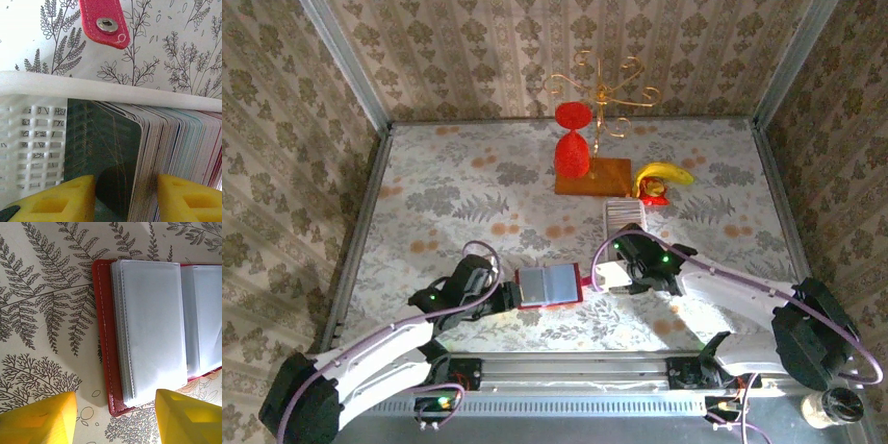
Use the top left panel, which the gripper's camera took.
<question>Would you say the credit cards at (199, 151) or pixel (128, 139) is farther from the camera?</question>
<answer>The credit cards at (199, 151), it's more distant.</answer>
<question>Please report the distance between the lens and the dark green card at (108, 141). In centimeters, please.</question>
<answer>The dark green card at (108, 141) sits about 8.6 centimeters away.</answer>
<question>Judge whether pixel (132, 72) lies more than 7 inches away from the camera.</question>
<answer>Nope</answer>
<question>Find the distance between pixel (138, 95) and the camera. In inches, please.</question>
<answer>3.4 inches from the camera.</answer>
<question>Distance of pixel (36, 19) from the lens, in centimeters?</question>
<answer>About 9.8 centimeters.</answer>
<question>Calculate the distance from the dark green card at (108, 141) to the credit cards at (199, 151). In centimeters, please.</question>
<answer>Around 5.1 centimeters.</answer>
